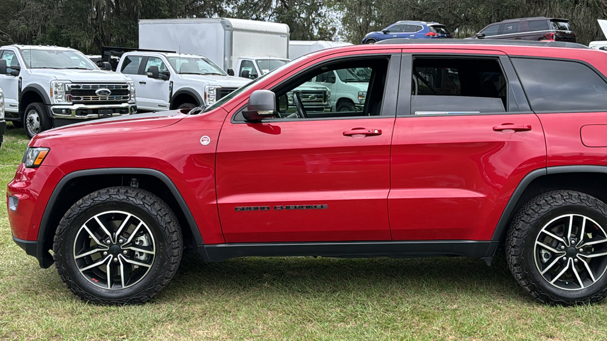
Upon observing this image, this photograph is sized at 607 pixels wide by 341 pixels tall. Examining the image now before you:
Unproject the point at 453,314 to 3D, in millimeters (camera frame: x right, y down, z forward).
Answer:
(939, 895, 4196)

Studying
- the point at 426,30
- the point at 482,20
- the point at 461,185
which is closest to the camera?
the point at 461,185

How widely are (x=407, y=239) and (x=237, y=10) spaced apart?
48.8 metres

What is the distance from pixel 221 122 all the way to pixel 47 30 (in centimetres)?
4307

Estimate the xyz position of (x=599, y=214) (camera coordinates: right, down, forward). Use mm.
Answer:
(1856, 281, 4131)

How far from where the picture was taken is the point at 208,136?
4.30 m

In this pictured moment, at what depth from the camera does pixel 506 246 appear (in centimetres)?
430

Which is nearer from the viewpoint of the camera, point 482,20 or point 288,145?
point 288,145

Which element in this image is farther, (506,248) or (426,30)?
(426,30)

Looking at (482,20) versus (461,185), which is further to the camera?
(482,20)

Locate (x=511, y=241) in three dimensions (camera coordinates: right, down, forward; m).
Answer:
(1.33, 0.46, 4.24)

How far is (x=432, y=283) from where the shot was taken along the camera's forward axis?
15.8ft

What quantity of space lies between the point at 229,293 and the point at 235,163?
0.98m

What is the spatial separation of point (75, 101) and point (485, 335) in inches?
459

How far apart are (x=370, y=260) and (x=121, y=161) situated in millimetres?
2176

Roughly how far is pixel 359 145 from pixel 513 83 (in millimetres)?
1122

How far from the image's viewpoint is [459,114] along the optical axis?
14.0ft

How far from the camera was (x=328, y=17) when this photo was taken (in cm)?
5183

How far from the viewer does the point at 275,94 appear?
449cm

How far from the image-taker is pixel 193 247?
4495 millimetres

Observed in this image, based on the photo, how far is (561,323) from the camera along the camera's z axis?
400 centimetres

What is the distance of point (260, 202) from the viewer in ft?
14.0

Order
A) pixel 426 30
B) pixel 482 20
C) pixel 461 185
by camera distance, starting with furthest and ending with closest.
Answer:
pixel 482 20 > pixel 426 30 > pixel 461 185
